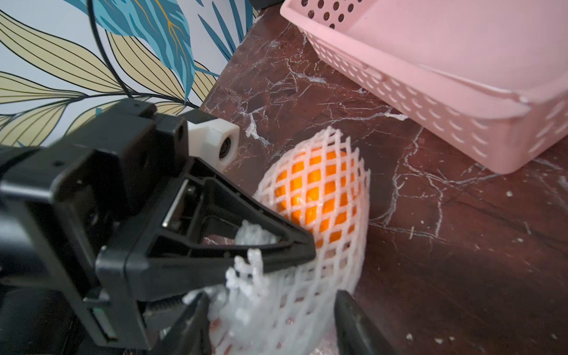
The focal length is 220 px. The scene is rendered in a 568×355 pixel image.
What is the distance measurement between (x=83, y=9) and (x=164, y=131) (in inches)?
19.27

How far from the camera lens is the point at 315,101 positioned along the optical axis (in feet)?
0.92

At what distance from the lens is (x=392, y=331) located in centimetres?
14.9

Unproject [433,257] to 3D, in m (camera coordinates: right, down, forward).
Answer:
(0.098, 0.049, 0.153)

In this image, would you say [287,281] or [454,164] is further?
[454,164]

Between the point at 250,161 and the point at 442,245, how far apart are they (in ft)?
0.73

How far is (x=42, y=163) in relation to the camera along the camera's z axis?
0.192 feet

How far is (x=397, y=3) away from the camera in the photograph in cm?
26.5

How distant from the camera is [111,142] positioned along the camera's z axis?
0.246 ft

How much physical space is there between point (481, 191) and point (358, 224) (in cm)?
9.2

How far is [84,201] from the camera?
0.07 meters

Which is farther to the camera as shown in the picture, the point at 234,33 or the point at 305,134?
the point at 234,33

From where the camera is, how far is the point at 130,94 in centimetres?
45.2

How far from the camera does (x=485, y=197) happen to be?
0.15 m

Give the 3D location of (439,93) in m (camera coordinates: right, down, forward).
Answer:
(0.073, -0.037, 0.109)

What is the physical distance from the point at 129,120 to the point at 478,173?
0.686 feet

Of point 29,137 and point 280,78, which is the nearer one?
point 280,78

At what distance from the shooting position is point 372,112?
0.745 ft

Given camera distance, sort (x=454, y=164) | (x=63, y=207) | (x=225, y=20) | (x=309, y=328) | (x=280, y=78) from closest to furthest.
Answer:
(x=63, y=207) < (x=309, y=328) < (x=454, y=164) < (x=280, y=78) < (x=225, y=20)

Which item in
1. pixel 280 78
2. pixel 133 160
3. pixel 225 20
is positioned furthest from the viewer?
pixel 225 20

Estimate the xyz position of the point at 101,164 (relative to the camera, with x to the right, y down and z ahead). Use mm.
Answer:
(-63, -4, 73)

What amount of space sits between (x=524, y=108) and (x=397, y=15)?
230mm

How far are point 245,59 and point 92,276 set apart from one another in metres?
0.46
